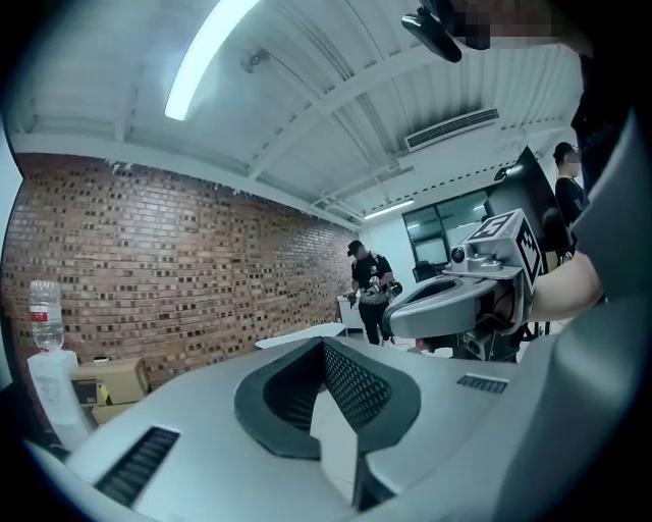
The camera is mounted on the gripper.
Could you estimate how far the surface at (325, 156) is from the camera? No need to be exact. Its depth is about 206 centimeters.
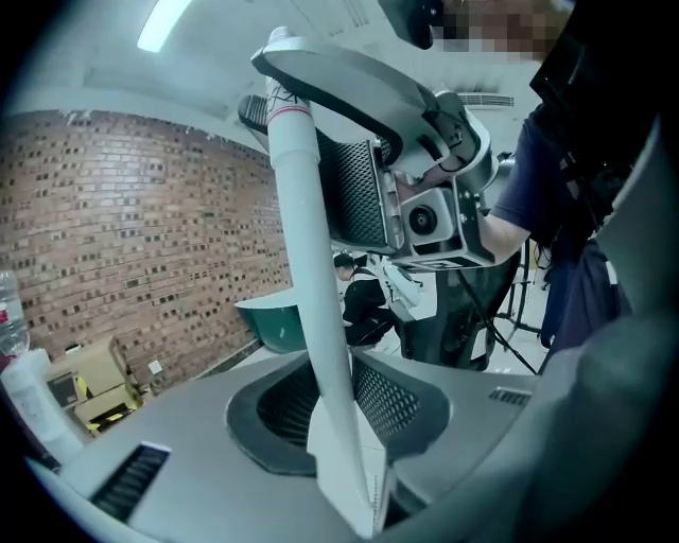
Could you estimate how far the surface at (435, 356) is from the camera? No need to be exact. Its depth is about 65 centimeters.
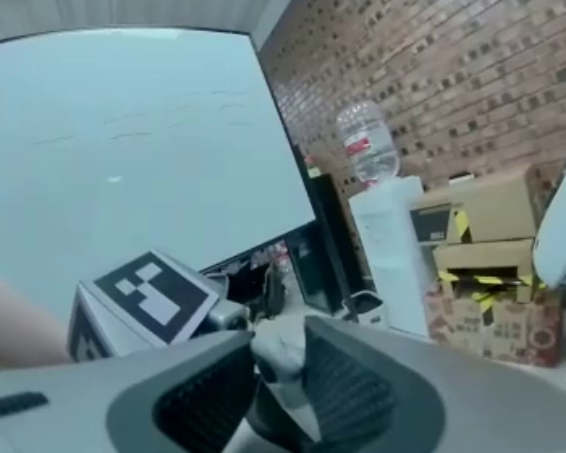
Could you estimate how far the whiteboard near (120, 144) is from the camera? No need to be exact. Its depth is about 59 centimeters.
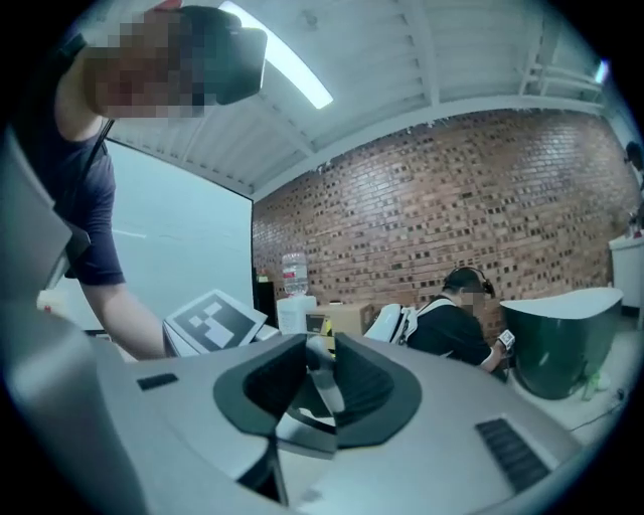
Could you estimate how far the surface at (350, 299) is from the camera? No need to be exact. Its depth is about 146 centimeters.
